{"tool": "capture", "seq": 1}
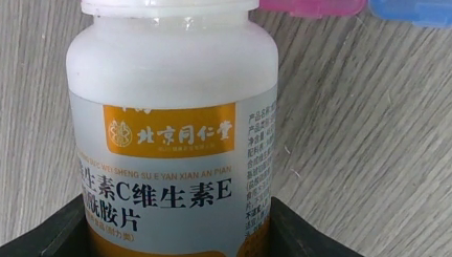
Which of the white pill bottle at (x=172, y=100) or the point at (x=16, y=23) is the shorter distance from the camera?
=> white pill bottle at (x=172, y=100)
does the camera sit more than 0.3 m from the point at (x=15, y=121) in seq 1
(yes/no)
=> no
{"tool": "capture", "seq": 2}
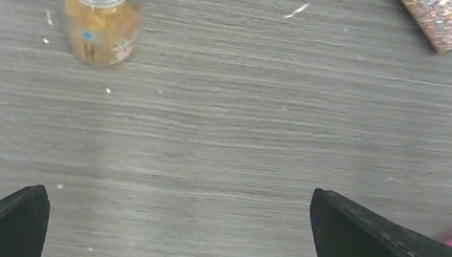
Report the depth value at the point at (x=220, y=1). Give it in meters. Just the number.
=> 0.346
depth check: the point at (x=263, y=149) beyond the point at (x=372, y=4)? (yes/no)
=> no
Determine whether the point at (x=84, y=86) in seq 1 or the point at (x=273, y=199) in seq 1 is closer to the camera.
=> point at (x=84, y=86) in seq 1
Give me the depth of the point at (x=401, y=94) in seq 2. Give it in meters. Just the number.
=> 0.369
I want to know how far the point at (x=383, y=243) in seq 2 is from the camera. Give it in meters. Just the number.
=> 0.100
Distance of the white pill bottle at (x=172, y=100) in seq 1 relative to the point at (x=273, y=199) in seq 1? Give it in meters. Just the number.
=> 0.057
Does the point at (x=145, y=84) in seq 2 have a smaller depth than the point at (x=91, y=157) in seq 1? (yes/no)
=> no
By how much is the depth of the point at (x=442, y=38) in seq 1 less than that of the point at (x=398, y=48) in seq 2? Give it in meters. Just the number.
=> 0.246
